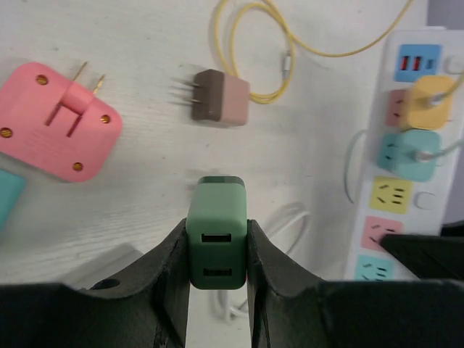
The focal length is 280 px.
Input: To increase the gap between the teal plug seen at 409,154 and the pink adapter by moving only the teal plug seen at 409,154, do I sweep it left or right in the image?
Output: right
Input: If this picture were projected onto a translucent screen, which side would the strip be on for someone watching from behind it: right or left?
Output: left
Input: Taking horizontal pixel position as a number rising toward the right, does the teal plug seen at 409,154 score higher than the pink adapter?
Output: yes
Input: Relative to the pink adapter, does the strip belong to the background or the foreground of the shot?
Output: the background
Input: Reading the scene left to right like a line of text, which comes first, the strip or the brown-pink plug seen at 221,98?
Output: the brown-pink plug
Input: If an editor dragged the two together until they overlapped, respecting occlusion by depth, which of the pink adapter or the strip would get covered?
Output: the strip
